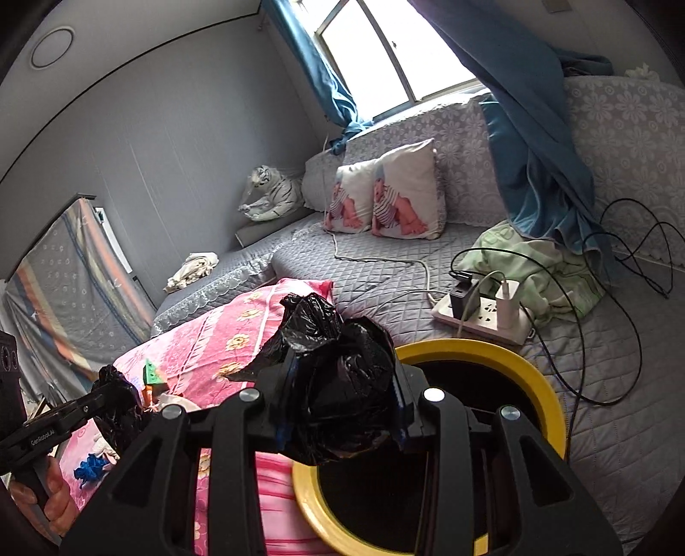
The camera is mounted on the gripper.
In terms of distance to the camera, which is greater: the power strip at (484, 317) or the grey quilted couch at (385, 265)?
grey quilted couch
Give me the depth of the dark yellow-rimmed bin at (535, 381). (Unit: centimeters)
19.9
Let me check the distance from the power strip at (484, 317) to the dark yellow-rimmed bin at (535, 381). (Unit: centimeters)
22.4
Calculate the distance from the grey quilted couch at (385, 265) to pixel (165, 232). (Unit: centimeters)
223.9
What is the range offset of pixel (317, 128) behind pixel (360, 480)? (Unit: centimeters)
214.8
